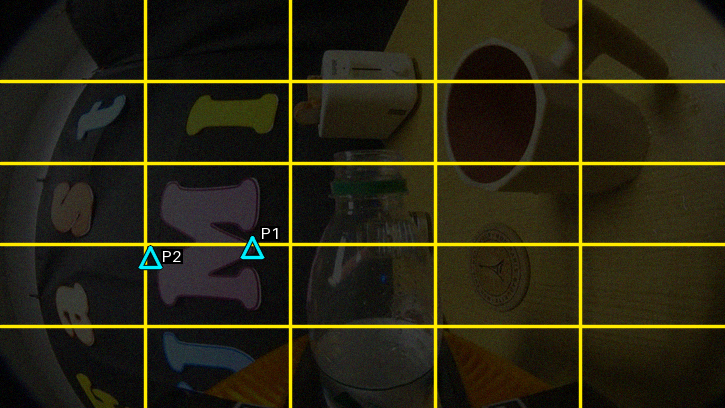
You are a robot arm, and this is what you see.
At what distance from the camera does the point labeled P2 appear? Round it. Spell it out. sixty centimetres
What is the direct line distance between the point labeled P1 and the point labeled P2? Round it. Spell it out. thirty-one centimetres
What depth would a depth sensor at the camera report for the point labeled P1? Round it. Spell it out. sixty-four centimetres
